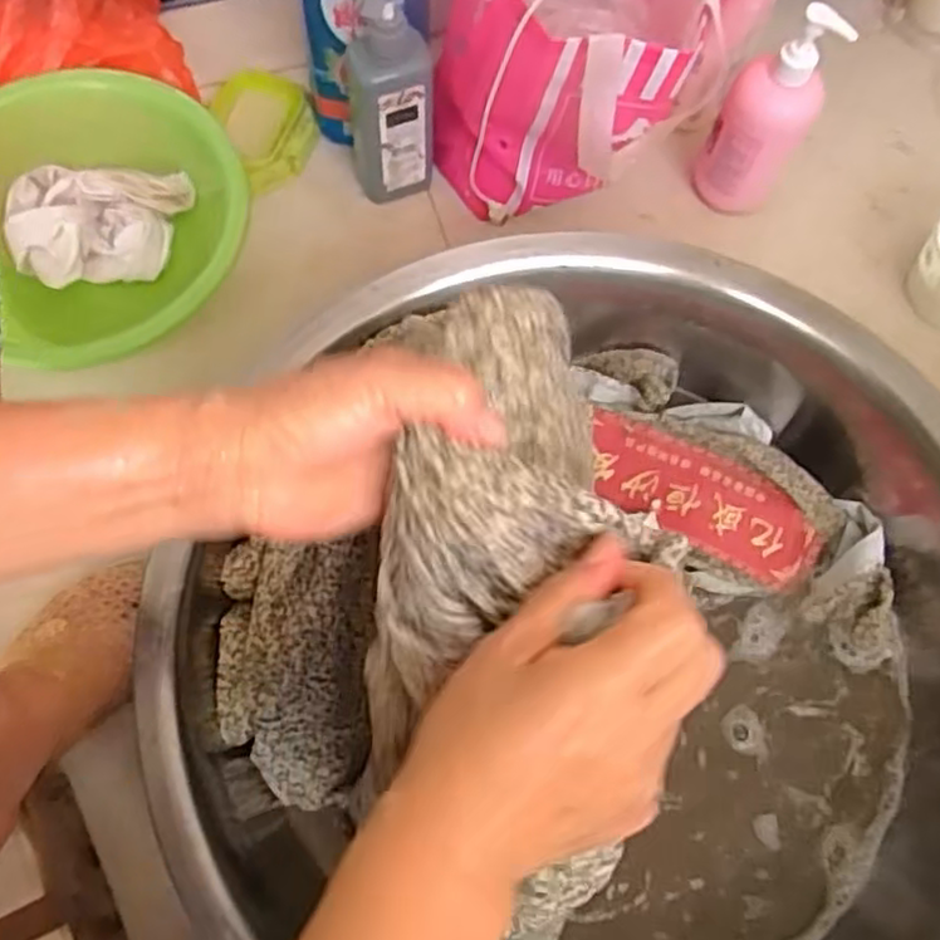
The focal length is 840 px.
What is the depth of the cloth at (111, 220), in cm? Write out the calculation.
Endpoints: (5, 198), (192, 208)
Physical span ≈ 16.3 cm
Span in the image = √((192 - 5)² + (208 - 198)²) = 187 px
Distance = focal length × physical span / span in the image = 840 × 16.3 / 187 = 73.2 cm
